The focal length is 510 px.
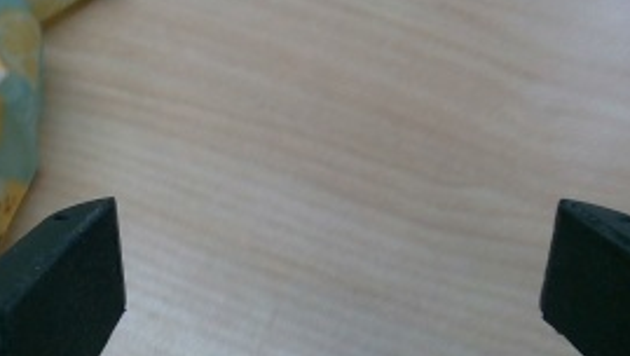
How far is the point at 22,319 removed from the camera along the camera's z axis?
0.062 meters

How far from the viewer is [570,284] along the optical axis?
90mm

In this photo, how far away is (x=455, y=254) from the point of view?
16.1 centimetres

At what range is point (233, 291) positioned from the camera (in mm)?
149

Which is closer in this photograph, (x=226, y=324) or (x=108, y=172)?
(x=226, y=324)

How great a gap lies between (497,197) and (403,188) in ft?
0.104

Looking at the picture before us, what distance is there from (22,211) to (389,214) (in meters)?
0.119

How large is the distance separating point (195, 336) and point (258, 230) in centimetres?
3.8

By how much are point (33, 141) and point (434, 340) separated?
14.3cm

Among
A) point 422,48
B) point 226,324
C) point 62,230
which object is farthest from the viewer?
point 422,48

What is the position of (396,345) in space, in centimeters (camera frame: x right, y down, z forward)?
(2.3, 4.7, 14.3)

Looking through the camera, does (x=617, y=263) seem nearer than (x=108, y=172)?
Yes

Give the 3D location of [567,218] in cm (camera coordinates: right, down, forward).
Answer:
(4.4, 0.7, 9.0)

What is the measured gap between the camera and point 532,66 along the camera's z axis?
214 millimetres

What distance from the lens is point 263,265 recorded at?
154 millimetres

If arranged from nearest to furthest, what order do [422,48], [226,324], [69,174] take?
[226,324]
[69,174]
[422,48]

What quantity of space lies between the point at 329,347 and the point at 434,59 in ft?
0.418

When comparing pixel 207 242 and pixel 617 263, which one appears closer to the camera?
pixel 617 263

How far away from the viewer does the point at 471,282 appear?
0.156m

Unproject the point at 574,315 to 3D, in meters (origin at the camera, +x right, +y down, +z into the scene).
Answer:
(0.045, 0.024, 0.089)

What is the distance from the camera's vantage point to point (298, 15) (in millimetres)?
223

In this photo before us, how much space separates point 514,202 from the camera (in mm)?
174
